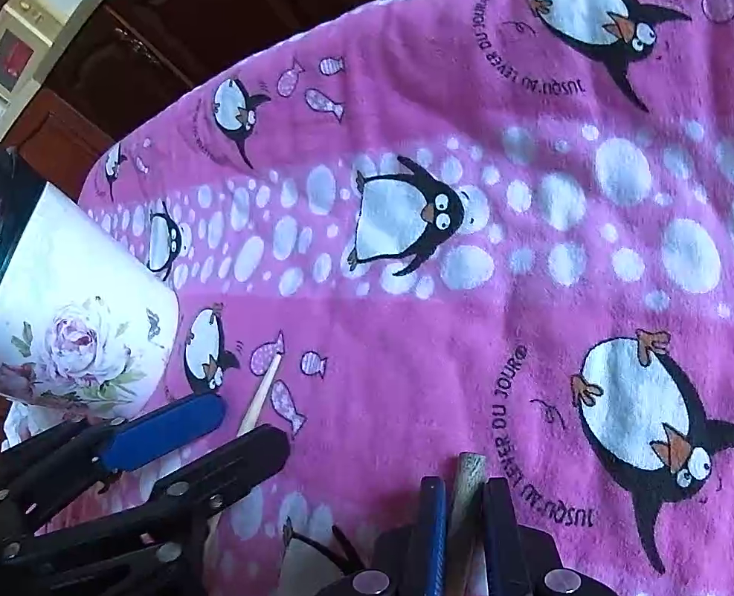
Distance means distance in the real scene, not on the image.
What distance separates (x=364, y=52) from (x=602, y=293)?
0.146 metres

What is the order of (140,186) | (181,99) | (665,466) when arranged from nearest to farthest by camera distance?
(665,466), (181,99), (140,186)

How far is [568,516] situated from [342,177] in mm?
166

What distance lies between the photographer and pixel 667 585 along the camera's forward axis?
76mm

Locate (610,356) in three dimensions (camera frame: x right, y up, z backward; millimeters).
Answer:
(67, -15, -113)

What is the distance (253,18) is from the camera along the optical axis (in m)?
0.772

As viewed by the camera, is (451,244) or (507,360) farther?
(451,244)

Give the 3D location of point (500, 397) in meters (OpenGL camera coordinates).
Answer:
(0.038, -0.028, -0.126)

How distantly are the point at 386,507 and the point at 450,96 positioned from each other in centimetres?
15.1

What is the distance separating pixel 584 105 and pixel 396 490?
0.466ft

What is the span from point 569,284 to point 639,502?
0.067 m

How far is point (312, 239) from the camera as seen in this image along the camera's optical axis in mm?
206

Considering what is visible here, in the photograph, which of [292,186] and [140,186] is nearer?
[292,186]

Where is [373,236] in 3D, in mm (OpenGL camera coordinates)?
(2, 25, -185)

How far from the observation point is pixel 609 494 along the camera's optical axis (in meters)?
0.096

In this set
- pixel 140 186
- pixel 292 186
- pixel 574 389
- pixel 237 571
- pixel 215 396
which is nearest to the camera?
pixel 574 389

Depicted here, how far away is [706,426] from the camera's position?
8.9 centimetres

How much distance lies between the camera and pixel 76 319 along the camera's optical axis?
0.638 ft

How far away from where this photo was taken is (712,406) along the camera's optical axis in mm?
91

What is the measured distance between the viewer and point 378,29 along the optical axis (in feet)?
0.590

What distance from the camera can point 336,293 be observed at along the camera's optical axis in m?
0.183

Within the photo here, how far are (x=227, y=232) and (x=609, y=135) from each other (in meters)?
0.198

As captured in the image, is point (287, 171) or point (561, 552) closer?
point (561, 552)
